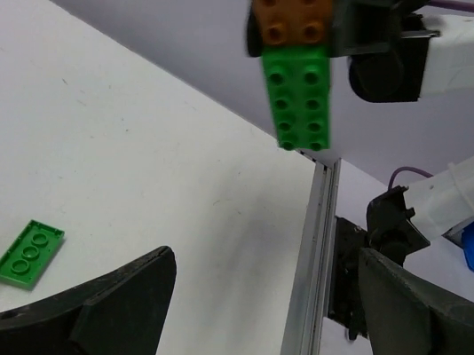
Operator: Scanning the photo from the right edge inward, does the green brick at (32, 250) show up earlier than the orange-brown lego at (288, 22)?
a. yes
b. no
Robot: b. no
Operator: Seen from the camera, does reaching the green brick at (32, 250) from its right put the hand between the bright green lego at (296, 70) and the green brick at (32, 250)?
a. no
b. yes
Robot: b. yes
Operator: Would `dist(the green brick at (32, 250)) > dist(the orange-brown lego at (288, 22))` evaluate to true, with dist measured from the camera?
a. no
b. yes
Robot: b. yes
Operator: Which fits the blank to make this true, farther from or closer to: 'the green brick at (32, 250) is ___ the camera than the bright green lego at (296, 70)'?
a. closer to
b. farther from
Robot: b. farther from
